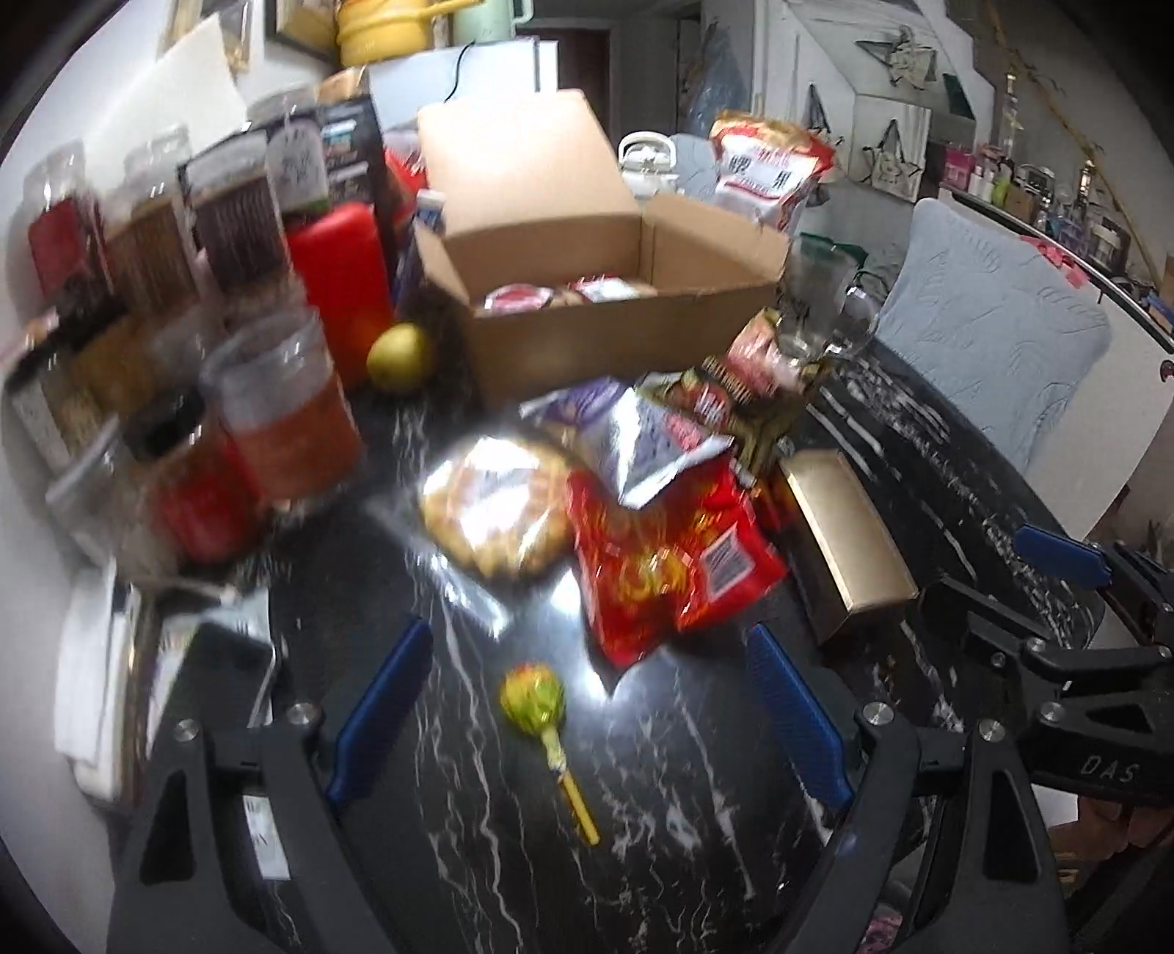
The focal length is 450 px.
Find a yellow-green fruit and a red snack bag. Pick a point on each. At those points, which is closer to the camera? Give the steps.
Yellow-green fruit: pixel (401, 359), depth ~ 30.9 cm
Red snack bag: pixel (687, 561), depth ~ 20.1 cm
Compare the depths: 20.1 < 30.9
Closer: red snack bag
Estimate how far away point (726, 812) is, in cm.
14.3
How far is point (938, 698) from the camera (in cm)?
16.3
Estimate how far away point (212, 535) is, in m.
0.205
